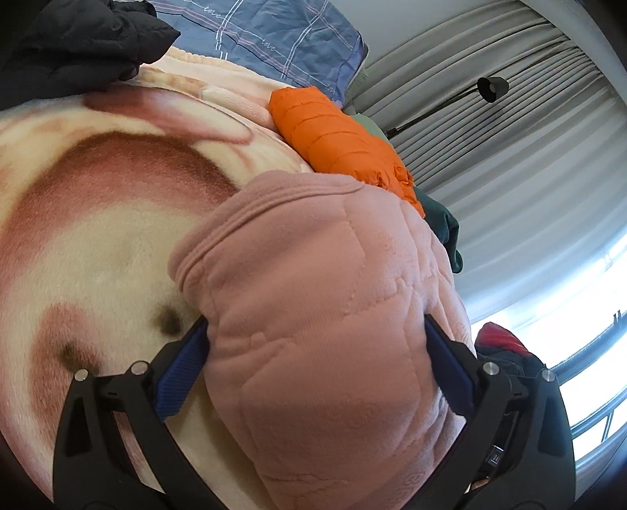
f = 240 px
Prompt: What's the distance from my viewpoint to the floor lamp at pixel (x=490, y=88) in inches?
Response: Looks like 25.8 inches.

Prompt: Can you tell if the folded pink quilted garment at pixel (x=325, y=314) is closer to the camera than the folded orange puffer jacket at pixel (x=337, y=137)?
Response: yes

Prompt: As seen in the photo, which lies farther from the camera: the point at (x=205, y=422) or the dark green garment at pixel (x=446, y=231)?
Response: The dark green garment at pixel (x=446, y=231).

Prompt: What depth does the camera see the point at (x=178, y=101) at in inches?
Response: About 6.5 inches from the camera.

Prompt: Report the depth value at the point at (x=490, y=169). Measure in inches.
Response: Close to 35.1 inches.

